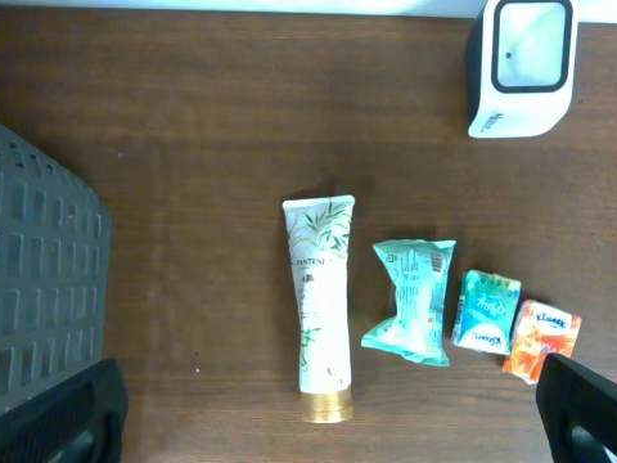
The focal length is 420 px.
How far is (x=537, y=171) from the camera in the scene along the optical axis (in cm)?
43.9

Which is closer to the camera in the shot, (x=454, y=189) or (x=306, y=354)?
(x=306, y=354)

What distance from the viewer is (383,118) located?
455 mm

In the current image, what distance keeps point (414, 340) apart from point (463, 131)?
23.3 cm

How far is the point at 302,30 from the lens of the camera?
472 millimetres

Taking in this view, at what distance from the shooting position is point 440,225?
17.20 inches

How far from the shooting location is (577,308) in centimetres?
41.9

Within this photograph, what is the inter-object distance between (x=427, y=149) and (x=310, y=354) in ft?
0.811

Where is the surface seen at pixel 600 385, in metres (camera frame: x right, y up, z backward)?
(0.054, -0.028, -0.073)

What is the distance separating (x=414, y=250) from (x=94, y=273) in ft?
1.021

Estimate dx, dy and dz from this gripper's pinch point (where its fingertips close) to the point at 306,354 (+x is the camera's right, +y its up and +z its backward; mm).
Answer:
(-7, -79, -288)

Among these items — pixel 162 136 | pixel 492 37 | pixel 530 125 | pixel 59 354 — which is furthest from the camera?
pixel 162 136

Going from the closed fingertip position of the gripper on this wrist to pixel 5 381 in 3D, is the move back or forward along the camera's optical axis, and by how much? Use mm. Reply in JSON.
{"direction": "forward", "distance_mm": 190}

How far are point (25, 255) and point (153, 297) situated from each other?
0.153 m

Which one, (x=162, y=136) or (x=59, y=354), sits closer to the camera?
(x=59, y=354)

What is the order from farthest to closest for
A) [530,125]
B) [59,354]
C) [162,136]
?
[162,136]
[530,125]
[59,354]

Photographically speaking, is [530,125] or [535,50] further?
[530,125]

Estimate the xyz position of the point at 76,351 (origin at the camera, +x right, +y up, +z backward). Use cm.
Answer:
(-20.6, -10.7, -38.4)

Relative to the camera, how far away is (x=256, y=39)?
0.473 meters

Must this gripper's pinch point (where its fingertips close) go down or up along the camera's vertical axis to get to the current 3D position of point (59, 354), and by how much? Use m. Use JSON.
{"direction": "down", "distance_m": 0.067}

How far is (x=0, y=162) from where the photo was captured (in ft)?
0.902

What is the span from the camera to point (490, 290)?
395mm

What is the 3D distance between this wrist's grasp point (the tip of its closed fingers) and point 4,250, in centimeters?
27.5

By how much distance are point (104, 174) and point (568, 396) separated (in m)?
0.476

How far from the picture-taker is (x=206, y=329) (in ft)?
1.426

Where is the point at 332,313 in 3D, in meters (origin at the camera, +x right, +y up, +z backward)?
(0.023, -0.076, -0.391)

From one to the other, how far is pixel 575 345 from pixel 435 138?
263 mm
